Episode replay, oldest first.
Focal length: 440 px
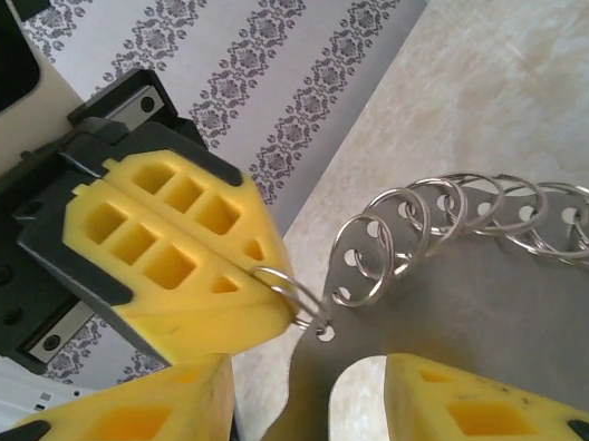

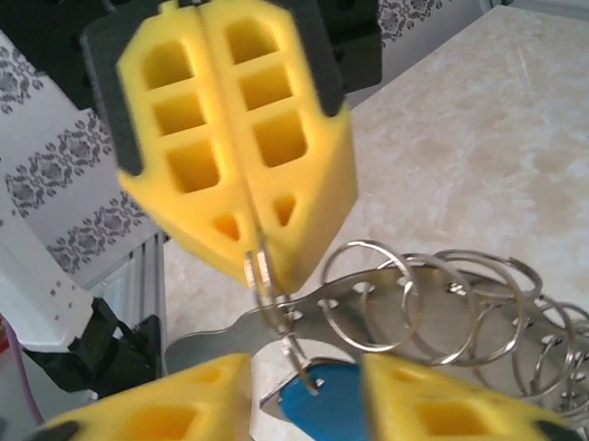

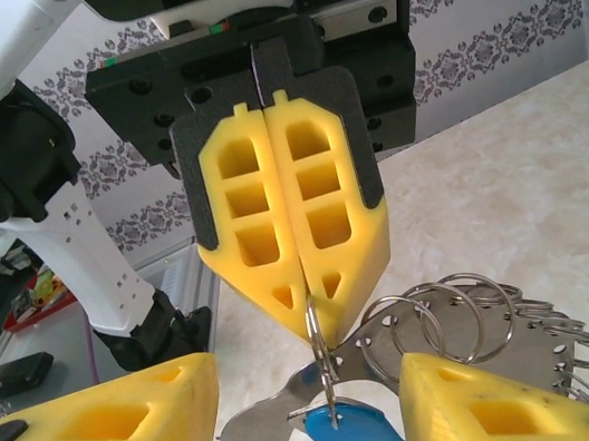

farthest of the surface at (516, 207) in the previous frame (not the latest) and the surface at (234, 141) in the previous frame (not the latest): the surface at (516, 207) in the previous frame (not the latest)
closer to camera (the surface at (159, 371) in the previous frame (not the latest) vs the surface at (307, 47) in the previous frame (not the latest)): the surface at (307, 47) in the previous frame (not the latest)
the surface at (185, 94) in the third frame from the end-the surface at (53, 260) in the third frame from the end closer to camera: the surface at (53, 260) in the third frame from the end
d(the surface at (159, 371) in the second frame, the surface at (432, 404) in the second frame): 561 mm
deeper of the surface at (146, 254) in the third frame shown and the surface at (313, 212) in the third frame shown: the surface at (146, 254) in the third frame shown
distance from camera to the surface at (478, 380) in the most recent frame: 76 mm
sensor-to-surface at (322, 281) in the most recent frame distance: 112 mm
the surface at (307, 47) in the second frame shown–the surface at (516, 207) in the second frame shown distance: 405 mm
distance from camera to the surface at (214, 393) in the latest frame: 95 mm
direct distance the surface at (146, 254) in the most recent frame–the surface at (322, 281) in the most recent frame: 844 mm
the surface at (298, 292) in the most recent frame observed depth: 112 mm
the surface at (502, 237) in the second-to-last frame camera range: 420 mm
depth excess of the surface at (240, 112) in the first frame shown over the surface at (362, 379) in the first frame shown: 356 mm
